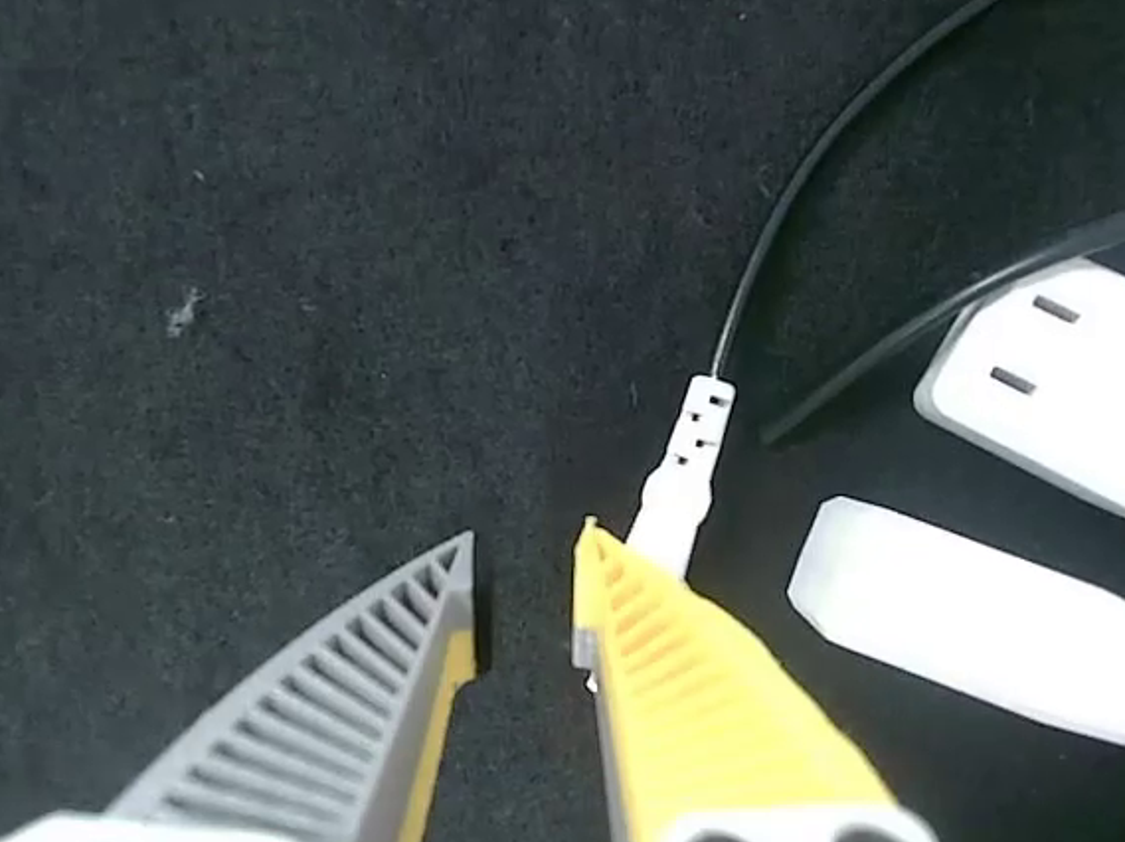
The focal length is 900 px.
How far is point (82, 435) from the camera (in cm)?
17.0
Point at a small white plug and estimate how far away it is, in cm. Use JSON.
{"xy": [679, 477], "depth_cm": 14.3}
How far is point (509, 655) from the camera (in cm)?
16.4
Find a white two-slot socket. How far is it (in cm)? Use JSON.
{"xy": [1054, 374], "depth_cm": 13.4}
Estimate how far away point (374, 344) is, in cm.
16.4
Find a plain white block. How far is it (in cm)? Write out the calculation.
Location: (995, 607)
Edges: (963, 692), (1014, 555)
Apparent size = sqrt((1014 - 963)**2 + (692 - 555)**2) = 146 px
True size ~ 2.1 cm
Distance = focal length * true size / apparent size = 900 * 2.1 / 146 = 12.9 cm
